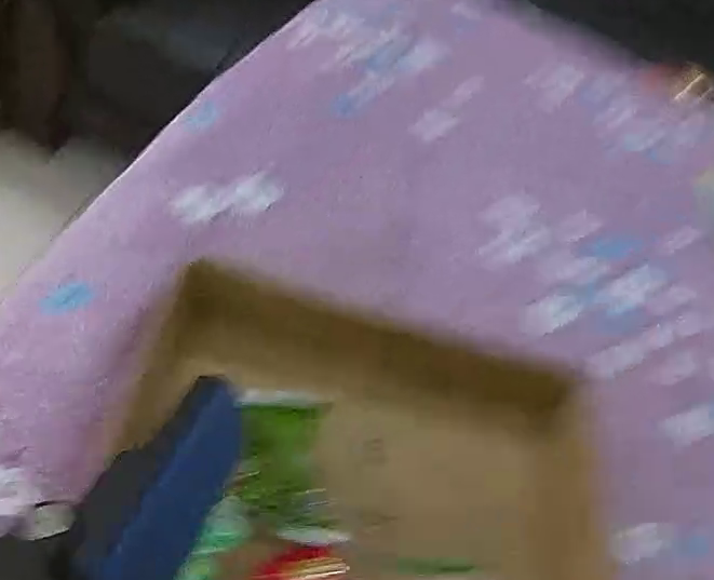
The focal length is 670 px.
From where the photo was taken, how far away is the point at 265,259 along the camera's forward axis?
355 millimetres

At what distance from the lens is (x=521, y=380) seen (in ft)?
1.081

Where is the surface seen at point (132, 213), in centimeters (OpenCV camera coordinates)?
(-12.3, -3.8, 34.4)

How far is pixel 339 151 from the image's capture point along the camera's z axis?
16.85 inches

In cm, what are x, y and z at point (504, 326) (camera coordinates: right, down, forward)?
(8.5, 2.2, 38.0)

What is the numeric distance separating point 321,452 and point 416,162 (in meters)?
0.228

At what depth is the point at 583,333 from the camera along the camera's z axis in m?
0.393

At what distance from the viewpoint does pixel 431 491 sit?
11.78 inches

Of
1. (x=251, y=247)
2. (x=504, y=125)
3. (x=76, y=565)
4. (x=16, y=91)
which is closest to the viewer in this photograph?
(x=76, y=565)

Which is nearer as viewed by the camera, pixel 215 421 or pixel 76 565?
pixel 76 565

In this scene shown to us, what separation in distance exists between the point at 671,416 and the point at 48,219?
1.200m

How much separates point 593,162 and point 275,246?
0.982 feet

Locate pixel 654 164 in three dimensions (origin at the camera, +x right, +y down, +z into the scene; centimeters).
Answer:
(26.8, -11.1, 55.2)

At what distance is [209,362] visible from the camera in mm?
309

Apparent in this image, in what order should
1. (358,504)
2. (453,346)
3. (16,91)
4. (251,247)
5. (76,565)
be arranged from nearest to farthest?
(76,565)
(358,504)
(453,346)
(251,247)
(16,91)

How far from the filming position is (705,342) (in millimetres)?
418

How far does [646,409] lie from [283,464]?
22.8 centimetres

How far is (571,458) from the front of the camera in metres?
0.305

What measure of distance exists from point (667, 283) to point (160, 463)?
0.433 meters

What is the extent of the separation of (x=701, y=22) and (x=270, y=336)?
138.4 centimetres

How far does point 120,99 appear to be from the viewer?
1151 mm

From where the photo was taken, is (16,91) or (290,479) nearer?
(290,479)
